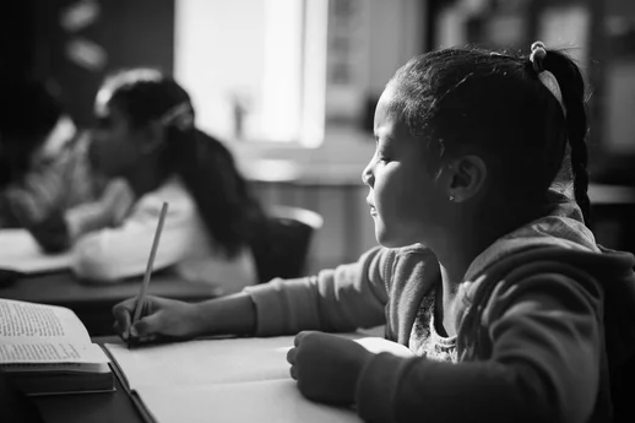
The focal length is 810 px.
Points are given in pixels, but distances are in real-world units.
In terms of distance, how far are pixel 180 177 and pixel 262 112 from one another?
3596 millimetres

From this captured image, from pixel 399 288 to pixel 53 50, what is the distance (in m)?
4.10

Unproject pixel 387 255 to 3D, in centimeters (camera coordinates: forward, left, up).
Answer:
(100, -9, -5)

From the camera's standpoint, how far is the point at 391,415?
2.05ft

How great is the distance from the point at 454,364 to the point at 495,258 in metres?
0.15

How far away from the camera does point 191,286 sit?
4.47 feet

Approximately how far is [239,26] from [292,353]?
14.8 feet

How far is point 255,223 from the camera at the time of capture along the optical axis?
182 centimetres

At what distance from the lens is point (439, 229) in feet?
2.64

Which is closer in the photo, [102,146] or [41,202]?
[102,146]

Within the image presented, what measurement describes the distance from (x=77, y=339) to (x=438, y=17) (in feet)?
16.8

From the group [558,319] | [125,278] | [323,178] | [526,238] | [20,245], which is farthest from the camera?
[323,178]

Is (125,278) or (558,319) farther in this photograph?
(125,278)

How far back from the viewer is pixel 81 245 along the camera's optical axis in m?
1.58

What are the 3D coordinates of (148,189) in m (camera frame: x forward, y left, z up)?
(1.81, 0.38, 0.05)

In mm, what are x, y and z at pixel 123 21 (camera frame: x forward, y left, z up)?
(4748, 1139, 1114)

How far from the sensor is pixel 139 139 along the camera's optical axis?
180cm

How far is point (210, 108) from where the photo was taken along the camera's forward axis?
5.09 metres

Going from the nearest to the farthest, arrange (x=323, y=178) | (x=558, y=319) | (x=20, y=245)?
(x=558, y=319) < (x=20, y=245) < (x=323, y=178)

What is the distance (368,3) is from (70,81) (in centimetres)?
207

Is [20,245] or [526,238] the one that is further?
[20,245]

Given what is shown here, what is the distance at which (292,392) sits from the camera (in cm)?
74

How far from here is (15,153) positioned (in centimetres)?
282
